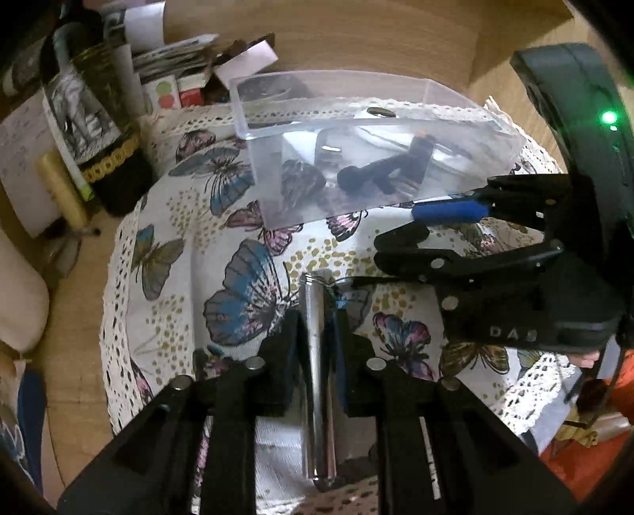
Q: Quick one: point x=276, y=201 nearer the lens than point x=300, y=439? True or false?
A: false
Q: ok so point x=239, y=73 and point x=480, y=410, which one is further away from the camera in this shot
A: I think point x=239, y=73.
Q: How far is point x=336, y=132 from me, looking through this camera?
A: Maybe 0.113 metres.
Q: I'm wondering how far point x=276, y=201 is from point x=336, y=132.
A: About 0.053 metres, straight-line.
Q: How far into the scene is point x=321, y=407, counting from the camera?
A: 0.092 metres, roughly.
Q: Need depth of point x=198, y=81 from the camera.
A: Looks like 0.183 metres.
